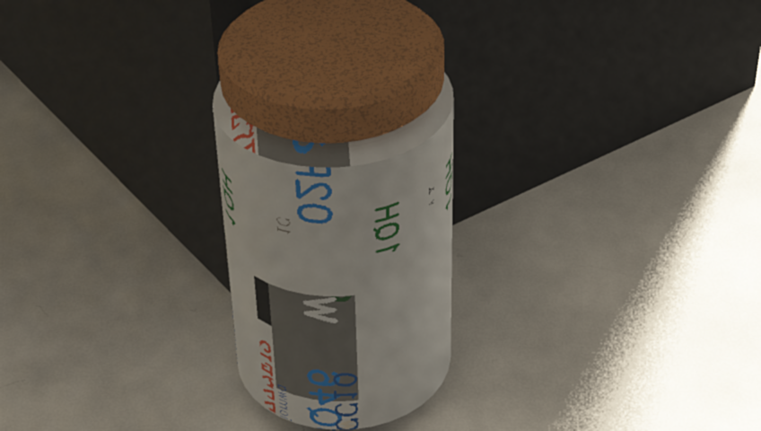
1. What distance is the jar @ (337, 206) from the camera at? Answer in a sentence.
From the lens, the jar @ (337, 206) is about 48.0cm away.
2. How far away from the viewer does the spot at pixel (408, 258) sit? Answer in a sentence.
The z-distance from the camera to the spot at pixel (408, 258) is 50.1cm.
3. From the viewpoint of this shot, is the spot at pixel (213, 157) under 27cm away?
no
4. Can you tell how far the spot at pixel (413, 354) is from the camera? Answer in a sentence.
Along the camera's viewing axis, the spot at pixel (413, 354) is 52.6cm out.
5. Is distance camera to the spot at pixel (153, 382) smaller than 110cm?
yes
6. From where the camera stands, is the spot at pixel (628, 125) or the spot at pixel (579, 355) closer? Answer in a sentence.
Of the spot at pixel (628, 125) and the spot at pixel (579, 355), the camera is closer to the spot at pixel (579, 355).
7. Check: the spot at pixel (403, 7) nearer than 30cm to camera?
no
